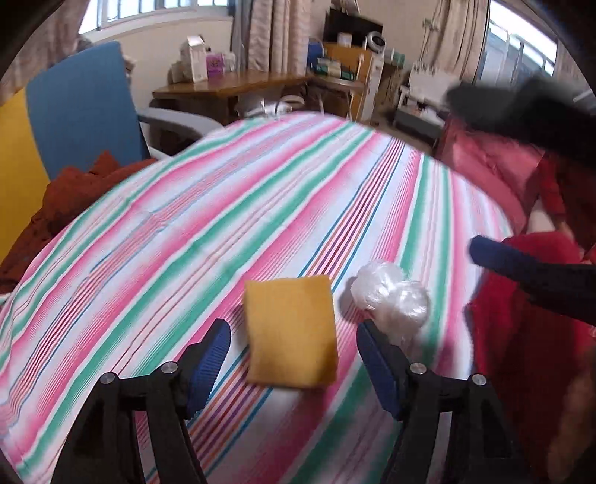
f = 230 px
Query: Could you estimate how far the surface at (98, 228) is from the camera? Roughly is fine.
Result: 8 inches
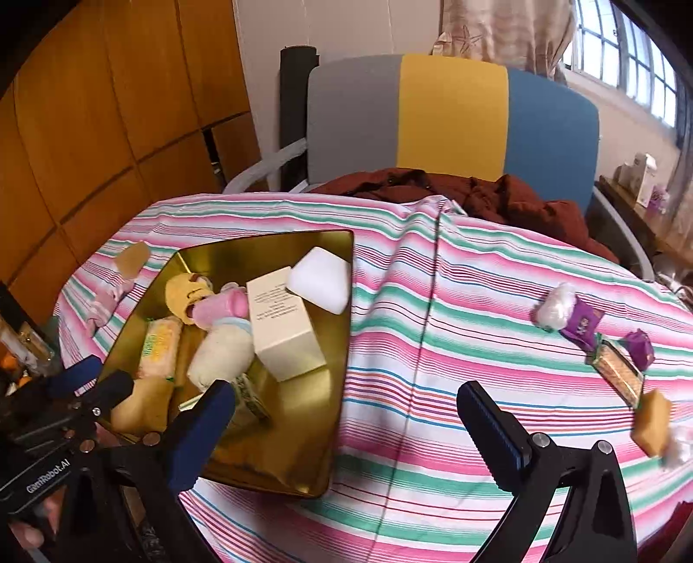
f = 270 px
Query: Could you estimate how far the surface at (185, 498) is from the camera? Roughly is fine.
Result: 6 inches
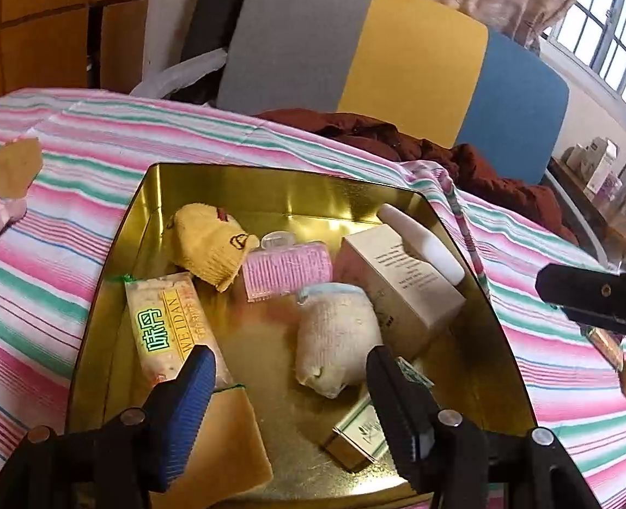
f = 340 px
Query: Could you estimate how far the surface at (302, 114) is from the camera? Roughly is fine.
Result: 28 inches
